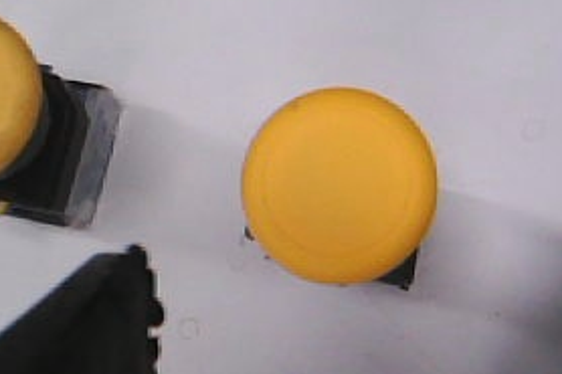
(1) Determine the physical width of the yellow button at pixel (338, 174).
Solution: Close to 3.7 centimetres.
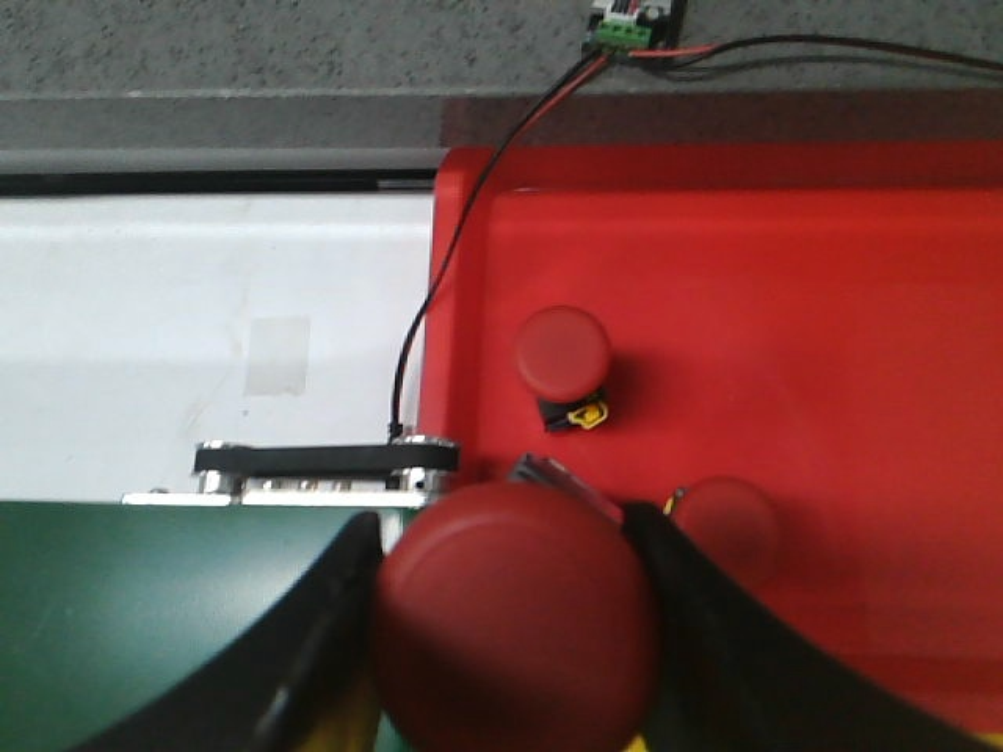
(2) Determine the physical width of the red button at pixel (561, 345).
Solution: Close to 3.5 centimetres.
